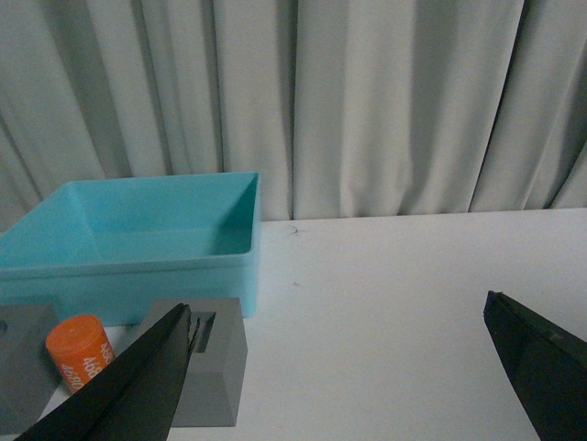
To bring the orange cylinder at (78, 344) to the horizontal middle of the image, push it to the right.
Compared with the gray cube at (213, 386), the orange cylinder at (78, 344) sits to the left in the photo.
